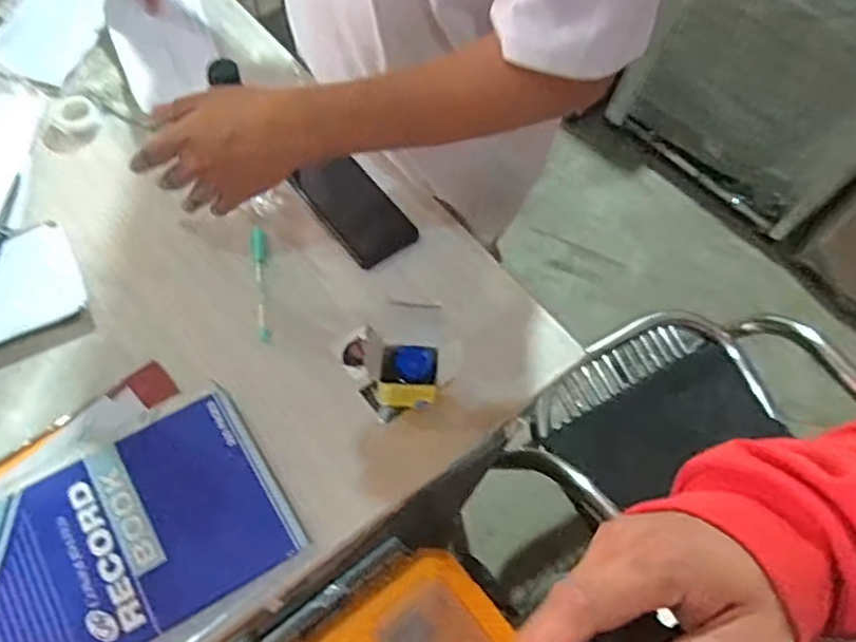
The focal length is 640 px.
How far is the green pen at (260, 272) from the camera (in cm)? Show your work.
Opposite edges: (257, 225), (267, 342)
Real size parallel to the image plane ≈ 12.4 cm
Size in pixels = sqrt((267 - 257)^2 + (342 - 225)^2) = 117 px
Distance from the camera = focal length * real size / size in pixels = 640 * 12.4 / 117 = 67.8 cm
